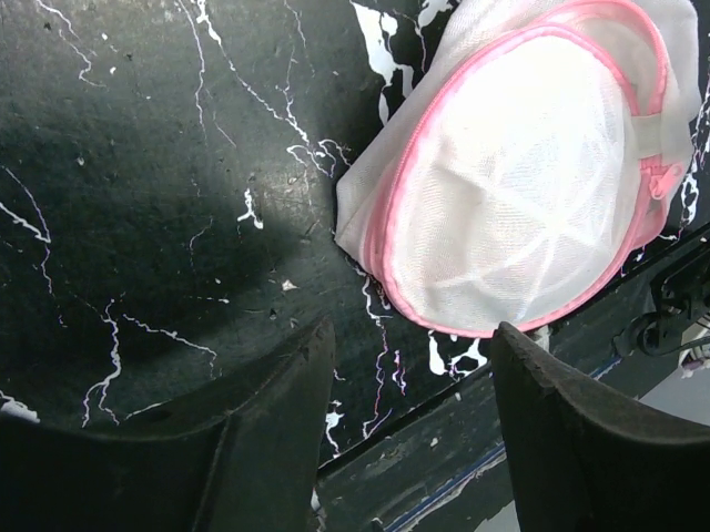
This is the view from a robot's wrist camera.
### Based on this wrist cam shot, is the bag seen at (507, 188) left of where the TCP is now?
No.

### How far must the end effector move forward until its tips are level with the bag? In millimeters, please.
Estimated 63 mm.

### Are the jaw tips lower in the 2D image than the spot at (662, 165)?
Yes.

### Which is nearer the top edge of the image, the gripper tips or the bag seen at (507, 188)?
The bag seen at (507, 188) is nearer the top of the image than the gripper tips.

